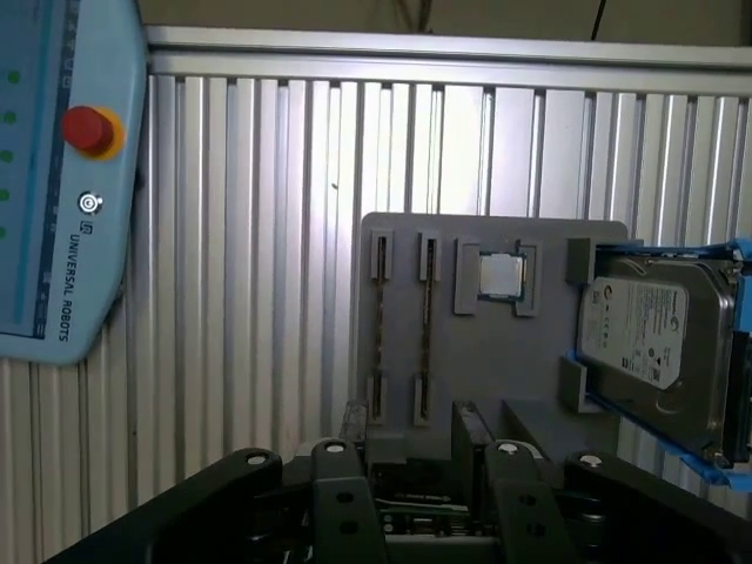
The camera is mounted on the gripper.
* **estimated depth of the ram at pixel <381, 323> (centimetres):** 36
* **gripper opening for the square processor chip at pixel <502, 276> (centimetres):** 3
* **the slatted table at pixel <235, 235> → the grey holder at pixel <494, 375> length (centimetres):** 23
* **Distance (the silver hard drive at pixel <652, 336>, the light blue teach pendant at pixel <60, 175>) (centimetres):** 41
* **range the square processor chip at pixel <502, 276> to the ram at pixel <381, 323> (centimetres):** 10
